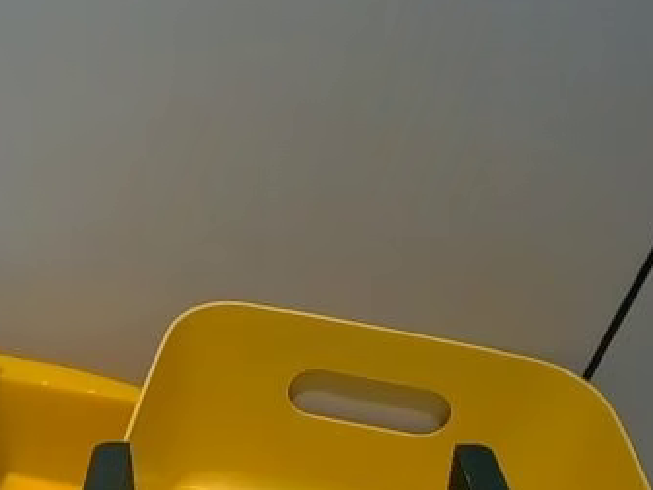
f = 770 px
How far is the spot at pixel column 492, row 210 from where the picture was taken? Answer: 32.5 centimetres.
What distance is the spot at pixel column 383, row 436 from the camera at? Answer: 38.6 centimetres.
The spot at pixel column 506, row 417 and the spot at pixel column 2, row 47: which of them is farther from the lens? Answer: The spot at pixel column 506, row 417.
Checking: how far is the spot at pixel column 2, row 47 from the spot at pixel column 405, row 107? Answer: 15.8 centimetres.
